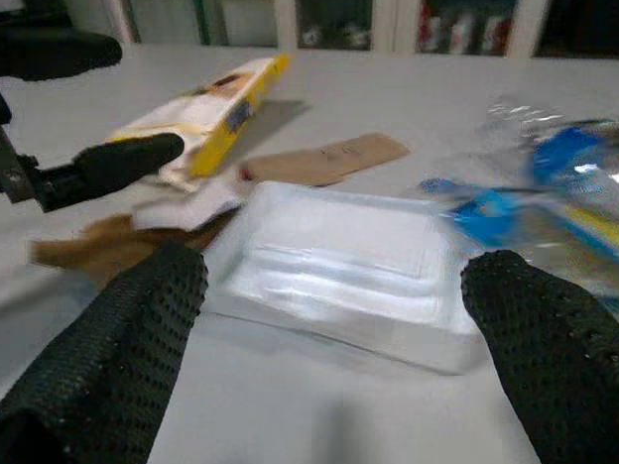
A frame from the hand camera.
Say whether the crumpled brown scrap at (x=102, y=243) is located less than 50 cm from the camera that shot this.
yes
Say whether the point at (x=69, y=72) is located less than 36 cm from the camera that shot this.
yes
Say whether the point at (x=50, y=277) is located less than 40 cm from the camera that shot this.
yes
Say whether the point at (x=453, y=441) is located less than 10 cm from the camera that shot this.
no
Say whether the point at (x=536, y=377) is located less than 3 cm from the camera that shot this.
no
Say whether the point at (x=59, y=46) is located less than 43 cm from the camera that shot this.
yes
